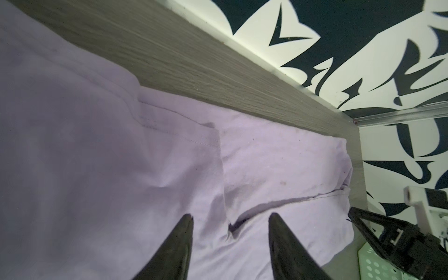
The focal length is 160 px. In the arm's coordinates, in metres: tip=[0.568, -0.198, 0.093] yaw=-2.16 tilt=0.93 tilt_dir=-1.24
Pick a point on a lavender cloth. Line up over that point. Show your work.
Lavender cloth: pixel (91, 134)
Spot straight below the gripper: (180, 206)
Error right in the picture ≈ -0.072 m
Error up in the picture ≈ 0.054 m
Picture right, in the arm's axes = (cos(yaw), sin(yaw)) = (cos(-2.16), sin(-2.16)) = (-0.556, -0.831)
Picture up, in the arm's axes = (-sin(yaw), cos(yaw)) = (0.831, -0.556)
Move = error right × picture right + error up × picture up = -0.072 × (-0.556, -0.831) + 0.054 × (0.831, -0.556) = (0.085, 0.030) m
New position = tip + move = (0.568, -0.198) + (0.085, 0.030) = (0.653, -0.168) m
Distance to move = √(0.085² + 0.030²) = 0.090 m
Lined up before the move (within 0.02 m)? 0.090 ≥ 0.02, so no
